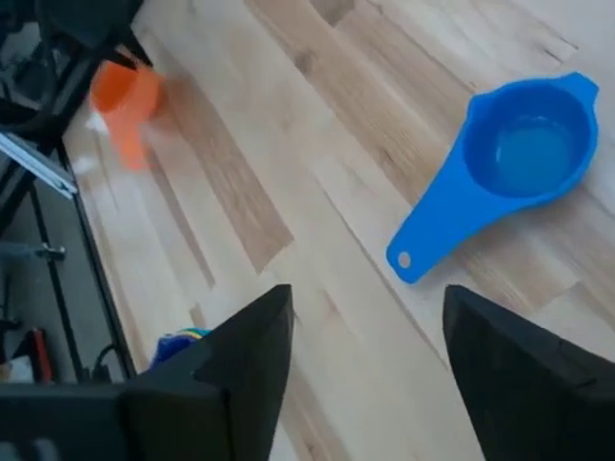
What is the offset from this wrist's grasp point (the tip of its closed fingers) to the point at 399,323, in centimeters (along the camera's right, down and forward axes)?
(4.3, 4.1, 15.9)

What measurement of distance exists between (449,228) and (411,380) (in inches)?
3.99

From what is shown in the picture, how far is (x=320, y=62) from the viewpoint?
343mm

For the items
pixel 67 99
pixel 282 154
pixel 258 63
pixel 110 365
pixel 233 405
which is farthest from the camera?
pixel 67 99

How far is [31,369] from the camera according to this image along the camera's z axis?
2186mm

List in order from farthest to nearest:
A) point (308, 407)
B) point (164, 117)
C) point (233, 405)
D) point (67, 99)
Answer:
point (67, 99) > point (164, 117) > point (308, 407) > point (233, 405)

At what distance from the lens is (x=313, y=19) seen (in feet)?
1.165

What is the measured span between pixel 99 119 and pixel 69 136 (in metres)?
0.078

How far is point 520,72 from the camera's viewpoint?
244mm

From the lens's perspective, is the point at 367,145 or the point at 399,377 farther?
the point at 367,145

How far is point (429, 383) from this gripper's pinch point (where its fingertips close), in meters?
0.170

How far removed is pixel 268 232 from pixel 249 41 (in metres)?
0.191

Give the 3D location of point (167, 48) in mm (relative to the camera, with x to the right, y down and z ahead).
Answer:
(-161, -210, 487)

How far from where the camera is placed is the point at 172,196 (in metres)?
0.435

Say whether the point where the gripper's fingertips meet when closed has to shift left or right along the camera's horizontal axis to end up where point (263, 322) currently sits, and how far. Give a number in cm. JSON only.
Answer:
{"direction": "left", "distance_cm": 2.5}

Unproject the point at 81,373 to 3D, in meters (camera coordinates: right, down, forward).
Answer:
(-1.096, 0.695, 2.054)

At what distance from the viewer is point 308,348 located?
0.307 metres

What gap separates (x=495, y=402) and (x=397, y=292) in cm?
19.7

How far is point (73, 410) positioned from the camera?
0.035 meters

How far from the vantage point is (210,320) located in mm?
373

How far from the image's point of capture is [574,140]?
0.692 feet

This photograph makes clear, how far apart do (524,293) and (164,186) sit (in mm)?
361

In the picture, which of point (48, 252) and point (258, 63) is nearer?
point (258, 63)

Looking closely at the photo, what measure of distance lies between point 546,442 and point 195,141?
0.415 metres

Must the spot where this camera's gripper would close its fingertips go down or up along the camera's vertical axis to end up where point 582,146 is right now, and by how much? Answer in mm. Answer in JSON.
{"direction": "up", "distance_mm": 62}

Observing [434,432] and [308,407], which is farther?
[308,407]

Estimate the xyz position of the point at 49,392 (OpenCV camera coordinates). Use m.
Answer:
(-0.022, 0.014, 0.035)
